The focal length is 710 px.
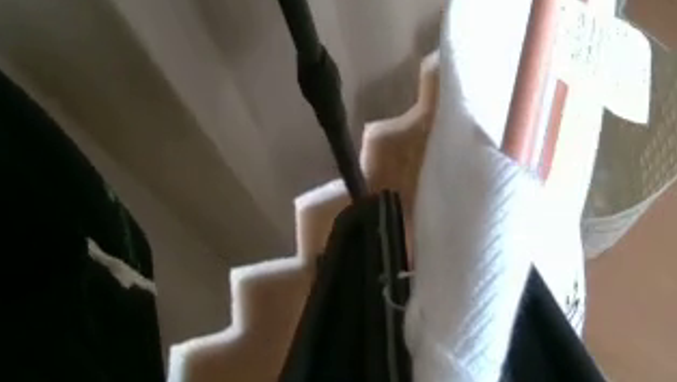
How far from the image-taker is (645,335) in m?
1.22

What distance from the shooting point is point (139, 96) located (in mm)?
864

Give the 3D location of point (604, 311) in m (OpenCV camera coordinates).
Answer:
(0.487, 0.221, 1.253)

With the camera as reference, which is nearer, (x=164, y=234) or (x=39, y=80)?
(x=39, y=80)

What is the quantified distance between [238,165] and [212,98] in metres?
0.16

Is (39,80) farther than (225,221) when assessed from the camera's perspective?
No

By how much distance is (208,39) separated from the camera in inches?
34.64

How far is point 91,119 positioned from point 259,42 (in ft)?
0.80

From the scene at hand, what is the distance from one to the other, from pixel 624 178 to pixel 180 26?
2.816ft

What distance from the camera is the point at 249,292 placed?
136.0 centimetres

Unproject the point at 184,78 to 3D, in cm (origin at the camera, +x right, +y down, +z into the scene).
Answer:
(-19.2, -13.9, 89.7)

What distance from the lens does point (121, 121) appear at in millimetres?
870

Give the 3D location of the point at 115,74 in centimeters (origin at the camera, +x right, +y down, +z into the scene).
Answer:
(-25.3, -13.1, 81.7)

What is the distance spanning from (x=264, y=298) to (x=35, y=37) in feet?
2.42

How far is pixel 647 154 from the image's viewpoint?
1.21 metres

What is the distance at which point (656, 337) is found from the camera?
3.993 ft

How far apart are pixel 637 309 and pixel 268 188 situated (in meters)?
0.70

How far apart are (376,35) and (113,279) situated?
0.72m

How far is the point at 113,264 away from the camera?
0.50m

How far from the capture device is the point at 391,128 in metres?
1.35
